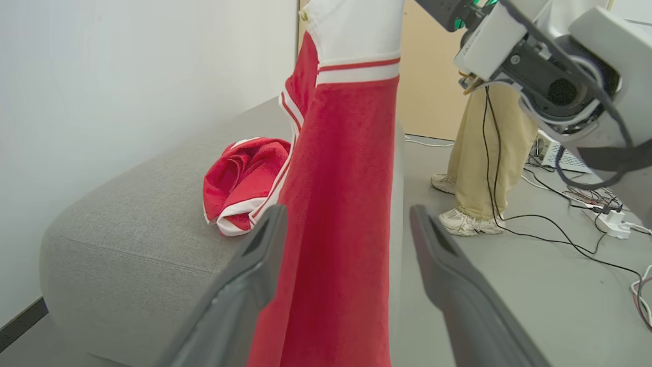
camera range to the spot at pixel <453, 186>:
4.7 ft
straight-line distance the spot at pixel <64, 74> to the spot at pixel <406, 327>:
3.2 ft
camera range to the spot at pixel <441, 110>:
6.8 ft
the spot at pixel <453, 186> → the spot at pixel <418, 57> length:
3.1 ft
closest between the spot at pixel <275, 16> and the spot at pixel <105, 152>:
The spot at pixel <105, 152>
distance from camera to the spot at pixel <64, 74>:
2.3 ft
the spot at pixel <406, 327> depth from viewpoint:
2.5 ft
